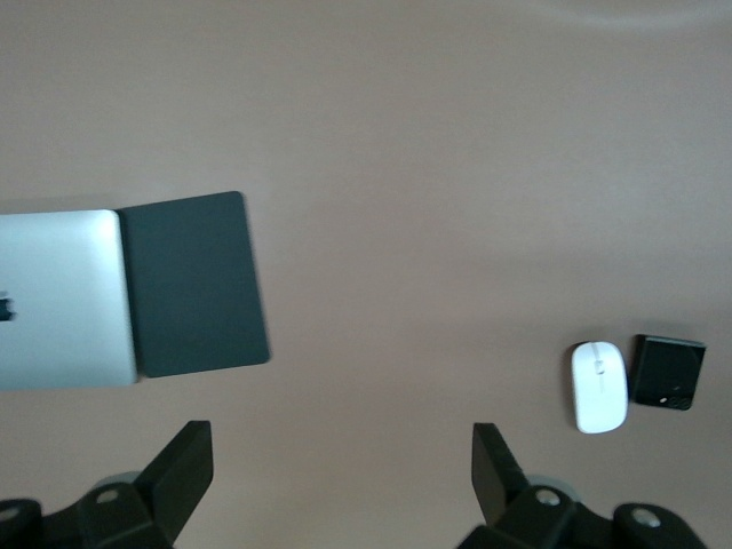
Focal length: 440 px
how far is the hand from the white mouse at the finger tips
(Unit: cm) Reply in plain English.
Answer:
The white mouse lies roughly 44.5 cm from the fingertips.
